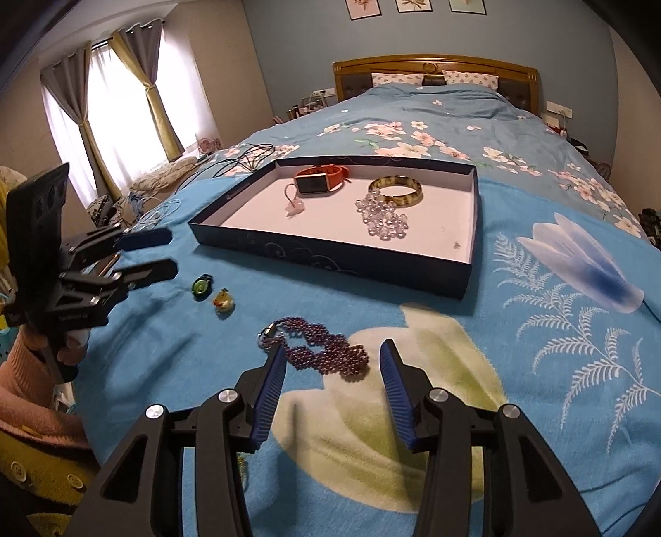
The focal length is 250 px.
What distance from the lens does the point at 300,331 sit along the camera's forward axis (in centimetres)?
16.7

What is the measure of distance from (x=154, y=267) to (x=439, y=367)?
20.1 cm

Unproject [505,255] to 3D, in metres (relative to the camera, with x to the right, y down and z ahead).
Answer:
(0.147, -0.026, 0.177)

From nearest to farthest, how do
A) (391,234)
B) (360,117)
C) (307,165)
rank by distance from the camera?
1. (391,234)
2. (307,165)
3. (360,117)

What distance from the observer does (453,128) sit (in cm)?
76.4

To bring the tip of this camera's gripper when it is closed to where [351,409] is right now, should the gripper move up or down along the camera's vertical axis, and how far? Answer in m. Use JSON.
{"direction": "down", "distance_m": 0.029}

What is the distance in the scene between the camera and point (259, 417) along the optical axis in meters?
0.07

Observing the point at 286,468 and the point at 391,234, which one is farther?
the point at 391,234

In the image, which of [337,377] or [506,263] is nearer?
[337,377]

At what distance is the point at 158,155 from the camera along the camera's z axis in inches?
73.02

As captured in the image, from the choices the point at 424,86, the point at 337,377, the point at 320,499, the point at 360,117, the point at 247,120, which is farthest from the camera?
the point at 247,120

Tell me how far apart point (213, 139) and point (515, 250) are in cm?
278.3

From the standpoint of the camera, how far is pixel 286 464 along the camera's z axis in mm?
107

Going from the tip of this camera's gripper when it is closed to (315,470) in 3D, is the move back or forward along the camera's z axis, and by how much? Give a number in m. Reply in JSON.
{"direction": "back", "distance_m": 0.026}

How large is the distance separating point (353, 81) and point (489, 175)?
2.07 metres

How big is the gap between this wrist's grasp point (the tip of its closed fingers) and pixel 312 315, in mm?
51

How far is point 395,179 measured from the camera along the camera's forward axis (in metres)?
0.28

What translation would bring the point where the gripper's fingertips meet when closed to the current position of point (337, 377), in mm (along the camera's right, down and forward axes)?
(2, 16, 10)

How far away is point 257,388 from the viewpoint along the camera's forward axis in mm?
83

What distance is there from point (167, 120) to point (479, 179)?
2714mm

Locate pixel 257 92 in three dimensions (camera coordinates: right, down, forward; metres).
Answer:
(-0.835, -2.166, 2.136)

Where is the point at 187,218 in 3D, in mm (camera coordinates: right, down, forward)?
(-230, -108, 348)

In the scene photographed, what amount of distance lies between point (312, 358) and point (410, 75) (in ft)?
7.24

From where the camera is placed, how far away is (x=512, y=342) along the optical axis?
4.98 inches

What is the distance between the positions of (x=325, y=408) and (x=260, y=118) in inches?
120.91

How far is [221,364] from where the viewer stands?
0.16 meters
